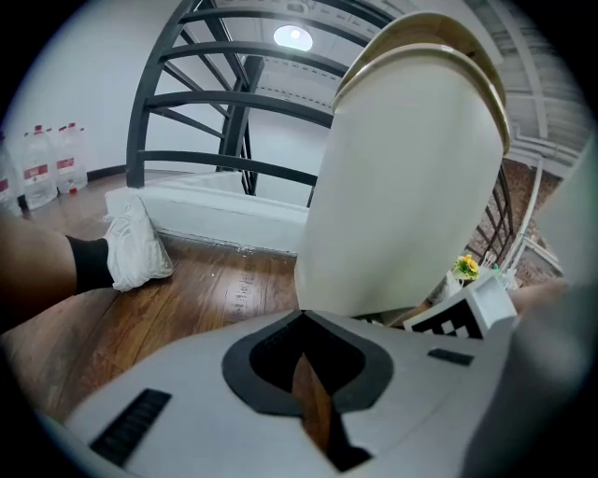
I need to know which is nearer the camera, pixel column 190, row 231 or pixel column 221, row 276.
pixel column 221, row 276
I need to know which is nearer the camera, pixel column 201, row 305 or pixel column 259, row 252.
pixel column 201, row 305
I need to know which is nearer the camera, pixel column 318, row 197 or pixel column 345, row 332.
pixel column 345, row 332
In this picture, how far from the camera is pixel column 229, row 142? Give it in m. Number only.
1.01
